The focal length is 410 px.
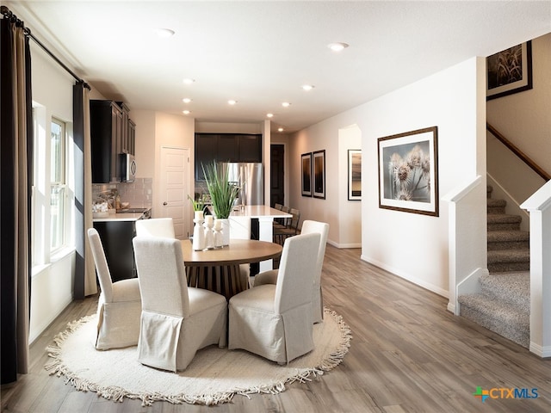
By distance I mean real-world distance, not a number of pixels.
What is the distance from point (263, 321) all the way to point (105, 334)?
49.7 inches

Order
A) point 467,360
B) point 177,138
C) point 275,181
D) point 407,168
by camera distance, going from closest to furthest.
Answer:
point 467,360
point 407,168
point 177,138
point 275,181

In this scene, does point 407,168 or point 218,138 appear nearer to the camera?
point 407,168

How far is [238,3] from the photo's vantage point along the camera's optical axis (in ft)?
9.46

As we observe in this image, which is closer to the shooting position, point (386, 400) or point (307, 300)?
point (386, 400)

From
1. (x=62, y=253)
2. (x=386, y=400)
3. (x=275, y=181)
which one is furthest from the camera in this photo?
(x=275, y=181)

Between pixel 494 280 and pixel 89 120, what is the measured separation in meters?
4.80

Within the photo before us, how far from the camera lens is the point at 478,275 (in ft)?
13.5

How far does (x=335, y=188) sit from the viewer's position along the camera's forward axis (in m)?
8.12

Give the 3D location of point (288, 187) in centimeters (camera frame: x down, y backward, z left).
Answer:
(-53, -1134, -37)

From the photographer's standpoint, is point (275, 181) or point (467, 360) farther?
point (275, 181)

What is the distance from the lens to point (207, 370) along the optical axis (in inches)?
111

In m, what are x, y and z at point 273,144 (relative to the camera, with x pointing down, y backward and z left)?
(-1.71, -11.30, 0.06)

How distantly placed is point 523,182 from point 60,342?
5391 millimetres

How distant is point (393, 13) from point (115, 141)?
12.9ft

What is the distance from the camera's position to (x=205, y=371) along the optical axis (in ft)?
9.20

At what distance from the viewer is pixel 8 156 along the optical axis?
263 centimetres

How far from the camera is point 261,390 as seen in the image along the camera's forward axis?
8.38 ft

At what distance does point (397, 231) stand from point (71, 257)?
412 cm

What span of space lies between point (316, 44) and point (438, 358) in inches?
110

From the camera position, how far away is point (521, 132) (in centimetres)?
526

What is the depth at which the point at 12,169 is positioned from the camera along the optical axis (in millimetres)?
2643

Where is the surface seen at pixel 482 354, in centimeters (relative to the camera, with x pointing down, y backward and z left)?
(112, -309, -156)
